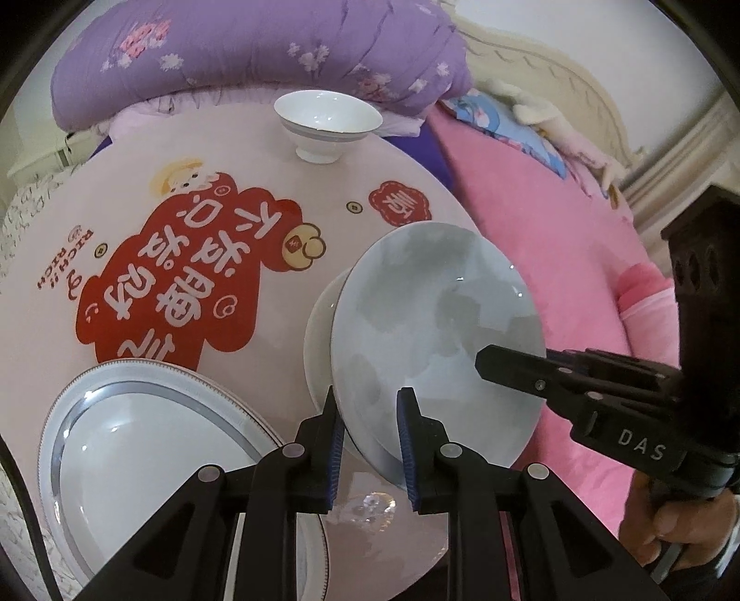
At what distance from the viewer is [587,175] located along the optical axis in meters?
1.053

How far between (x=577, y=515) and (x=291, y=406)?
17.5 cm

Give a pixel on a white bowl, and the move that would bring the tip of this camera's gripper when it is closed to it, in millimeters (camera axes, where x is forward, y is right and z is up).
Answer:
(329,120), offset (143, -50, 272)

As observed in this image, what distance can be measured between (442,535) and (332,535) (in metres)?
0.085

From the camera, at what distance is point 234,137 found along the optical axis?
0.270 meters

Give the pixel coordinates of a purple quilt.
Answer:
[259, 51]

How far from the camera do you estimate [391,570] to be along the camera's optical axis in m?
0.153

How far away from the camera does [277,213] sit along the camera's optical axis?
9.55 inches

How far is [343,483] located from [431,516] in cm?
7.4

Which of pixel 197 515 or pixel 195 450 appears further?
pixel 195 450

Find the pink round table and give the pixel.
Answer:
[116, 153]

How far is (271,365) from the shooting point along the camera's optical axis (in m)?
0.190

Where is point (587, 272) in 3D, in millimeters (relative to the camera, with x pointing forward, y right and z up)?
(682, 648, 153)

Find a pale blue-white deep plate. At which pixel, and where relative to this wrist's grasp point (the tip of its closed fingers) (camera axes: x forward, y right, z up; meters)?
[435,333], offset (0.020, 0.034, 0.030)

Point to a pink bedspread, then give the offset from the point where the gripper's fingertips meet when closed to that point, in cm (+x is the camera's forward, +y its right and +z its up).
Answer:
(555, 222), offset (58.8, 56.5, 34.6)

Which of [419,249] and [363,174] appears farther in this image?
[363,174]

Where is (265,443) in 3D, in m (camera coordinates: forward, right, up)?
(0.134, -0.056, -0.062)

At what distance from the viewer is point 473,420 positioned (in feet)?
0.451

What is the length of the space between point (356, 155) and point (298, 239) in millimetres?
158

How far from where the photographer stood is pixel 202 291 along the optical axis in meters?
0.194

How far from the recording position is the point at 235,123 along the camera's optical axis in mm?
282

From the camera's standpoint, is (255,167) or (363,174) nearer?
(255,167)
